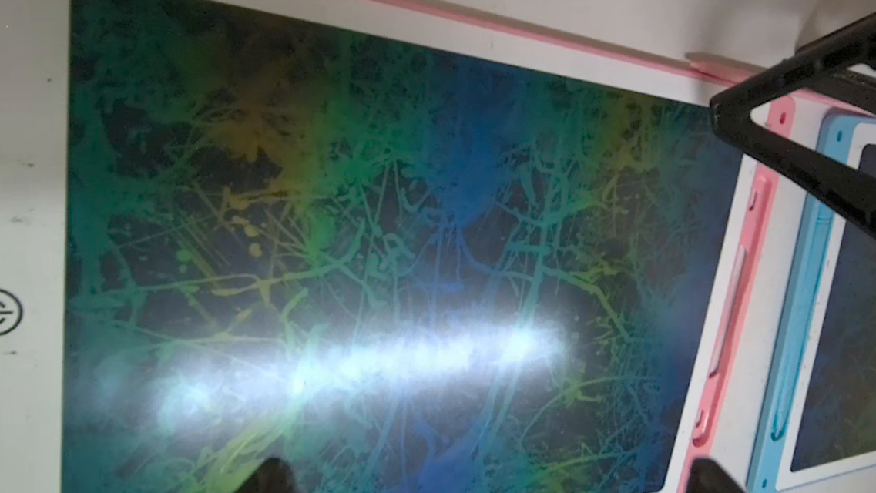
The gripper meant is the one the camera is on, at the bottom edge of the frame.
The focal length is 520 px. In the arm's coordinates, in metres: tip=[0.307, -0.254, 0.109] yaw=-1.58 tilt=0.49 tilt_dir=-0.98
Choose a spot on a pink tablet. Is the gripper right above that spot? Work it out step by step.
Pink tablet: at (394, 255)
Where the gripper would land: (382, 300)
Offset right in the picture ≈ 0.005 m
Offset up in the picture ≈ 0.014 m
Picture right, in the arm's axes = (cos(yaw), sin(yaw)) = (cos(-1.58), sin(-1.58)) = (-0.009, -1.000)
Picture up, in the arm's axes = (-sin(yaw), cos(yaw)) = (1.000, -0.009)
Move = offset right * picture right + offset up * picture up = 0.005 * (-0.009, -1.000) + 0.014 * (1.000, -0.009) = (0.014, -0.005) m
New position = tip + move = (0.307, -0.254) + (0.014, -0.005) = (0.321, -0.259) m
Length of the move = sqrt(0.014^2 + (-0.005)^2) = 0.015 m
Lined up (within 0.02 m)? 0.015 < 0.02, so yes
